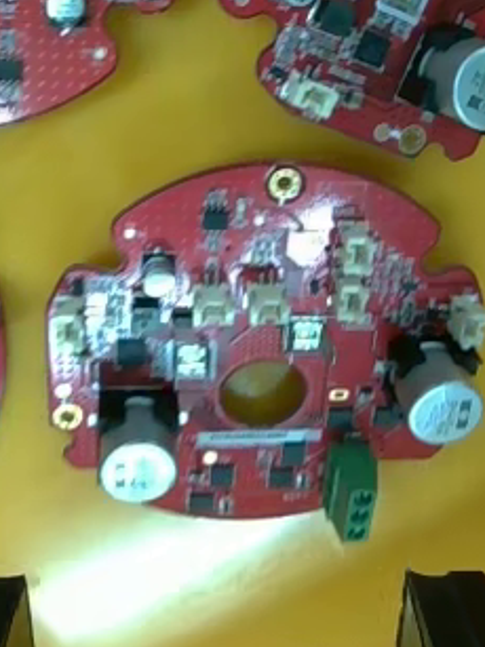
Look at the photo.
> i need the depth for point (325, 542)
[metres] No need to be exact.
0.21 metres
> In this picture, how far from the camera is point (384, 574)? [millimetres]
219 millimetres
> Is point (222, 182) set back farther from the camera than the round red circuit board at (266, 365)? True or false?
False
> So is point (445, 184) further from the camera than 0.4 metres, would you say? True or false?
False
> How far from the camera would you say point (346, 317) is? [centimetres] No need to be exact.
17 centimetres
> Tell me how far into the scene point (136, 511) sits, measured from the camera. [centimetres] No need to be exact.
20 centimetres
